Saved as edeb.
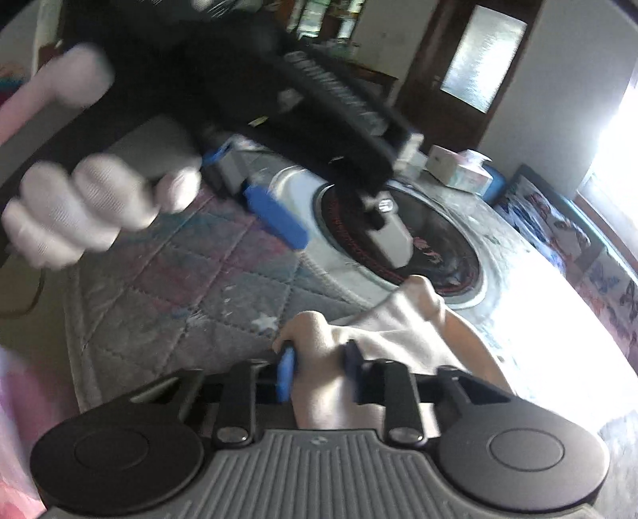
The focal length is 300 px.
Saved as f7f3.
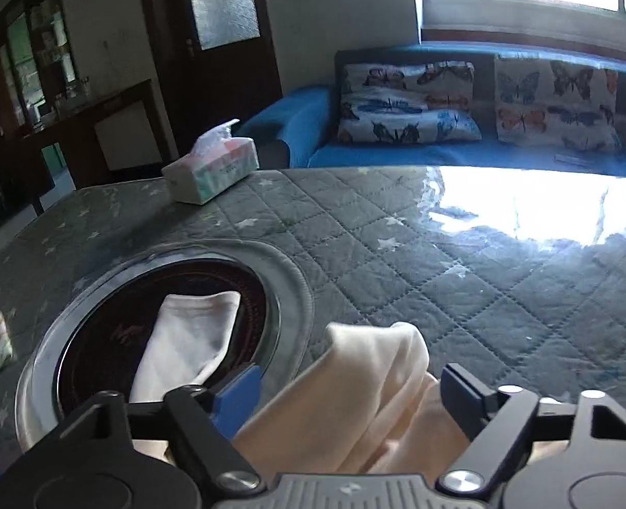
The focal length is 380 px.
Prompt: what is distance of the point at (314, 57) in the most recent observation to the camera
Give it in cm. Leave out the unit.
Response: 185.4

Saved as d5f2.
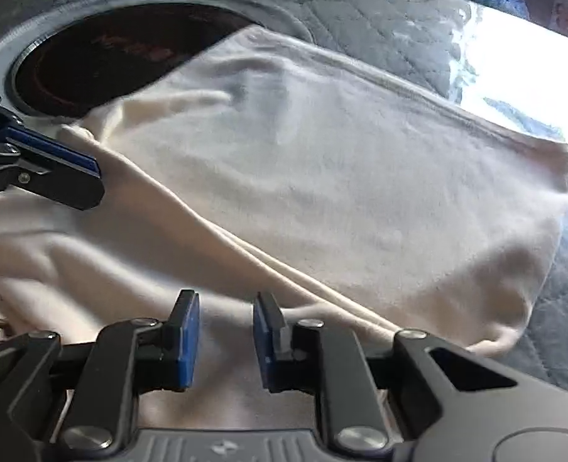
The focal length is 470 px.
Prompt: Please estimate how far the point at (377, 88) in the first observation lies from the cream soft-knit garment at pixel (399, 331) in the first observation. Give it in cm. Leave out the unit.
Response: 267.4

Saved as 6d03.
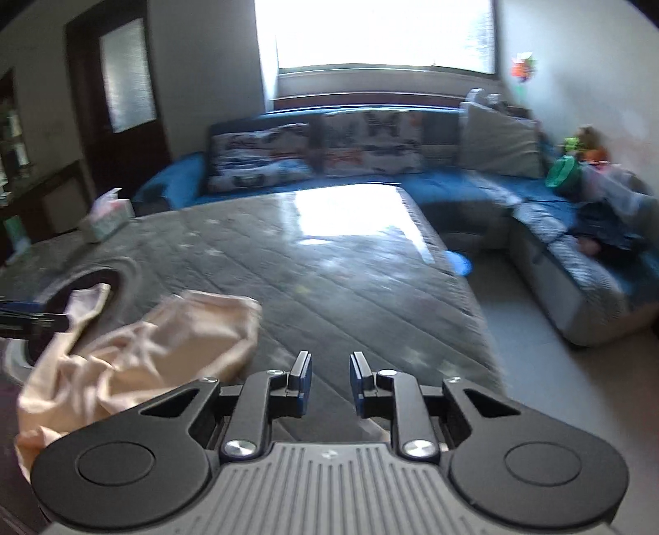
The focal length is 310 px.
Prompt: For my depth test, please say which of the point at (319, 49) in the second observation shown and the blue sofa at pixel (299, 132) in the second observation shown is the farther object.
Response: point at (319, 49) in the second observation shown

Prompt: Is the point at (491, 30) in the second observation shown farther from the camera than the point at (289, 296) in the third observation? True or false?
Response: True.

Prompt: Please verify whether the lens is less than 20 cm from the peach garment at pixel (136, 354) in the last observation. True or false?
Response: False.

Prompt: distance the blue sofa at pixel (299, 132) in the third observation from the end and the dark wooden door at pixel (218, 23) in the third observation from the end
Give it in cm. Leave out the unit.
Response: 161.9

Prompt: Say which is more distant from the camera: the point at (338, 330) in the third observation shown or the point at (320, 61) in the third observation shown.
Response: point at (320, 61) in the third observation shown

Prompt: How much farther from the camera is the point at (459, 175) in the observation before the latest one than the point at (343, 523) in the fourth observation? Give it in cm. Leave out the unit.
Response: 22.5

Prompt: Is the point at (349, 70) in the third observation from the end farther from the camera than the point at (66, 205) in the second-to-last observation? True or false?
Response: True.

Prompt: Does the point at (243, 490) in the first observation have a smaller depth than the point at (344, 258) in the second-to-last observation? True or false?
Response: True.

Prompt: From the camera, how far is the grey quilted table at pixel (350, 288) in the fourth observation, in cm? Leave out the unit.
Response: 36.8

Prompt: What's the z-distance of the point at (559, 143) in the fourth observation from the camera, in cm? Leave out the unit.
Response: 158.9

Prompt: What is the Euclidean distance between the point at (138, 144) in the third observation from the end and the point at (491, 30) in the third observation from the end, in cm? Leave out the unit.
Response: 243.4

